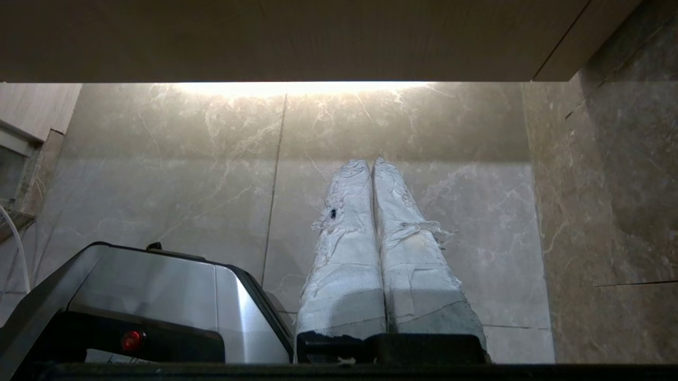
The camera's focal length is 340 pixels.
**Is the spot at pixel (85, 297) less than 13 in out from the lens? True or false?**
false

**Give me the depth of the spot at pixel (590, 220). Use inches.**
~20.3 in

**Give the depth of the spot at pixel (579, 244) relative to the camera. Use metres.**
~0.540 m

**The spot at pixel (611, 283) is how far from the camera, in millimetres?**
~470 mm

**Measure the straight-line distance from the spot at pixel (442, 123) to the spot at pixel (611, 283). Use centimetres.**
~43.2 cm

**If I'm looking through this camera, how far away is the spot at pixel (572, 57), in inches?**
~19.8 in

